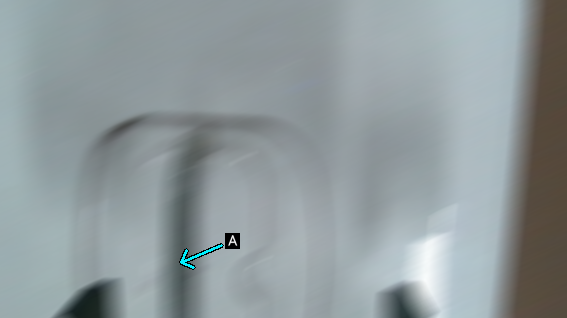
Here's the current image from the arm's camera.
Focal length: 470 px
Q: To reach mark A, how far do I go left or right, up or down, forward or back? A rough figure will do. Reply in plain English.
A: 27 mm to the left, 12 mm up and 14 mm forward in the hand's frame.
